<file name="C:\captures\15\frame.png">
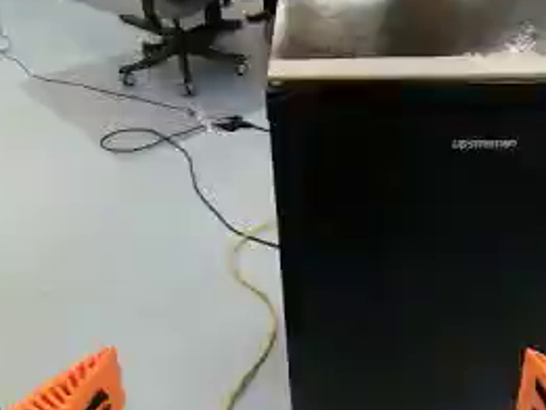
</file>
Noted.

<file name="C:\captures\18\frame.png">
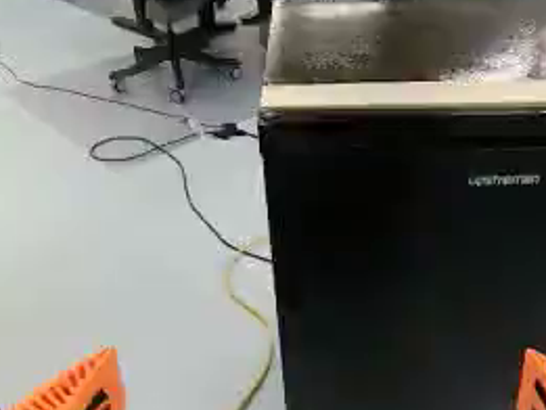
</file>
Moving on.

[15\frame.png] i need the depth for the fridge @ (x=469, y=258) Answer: 62 centimetres
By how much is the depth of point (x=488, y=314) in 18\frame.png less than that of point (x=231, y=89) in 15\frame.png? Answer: 200 centimetres
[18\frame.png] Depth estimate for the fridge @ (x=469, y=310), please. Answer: 57 centimetres
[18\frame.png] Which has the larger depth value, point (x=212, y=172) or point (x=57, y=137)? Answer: Point (x=57, y=137)
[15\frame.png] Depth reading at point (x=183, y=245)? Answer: 156 centimetres
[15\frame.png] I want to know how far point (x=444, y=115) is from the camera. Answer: 51 centimetres
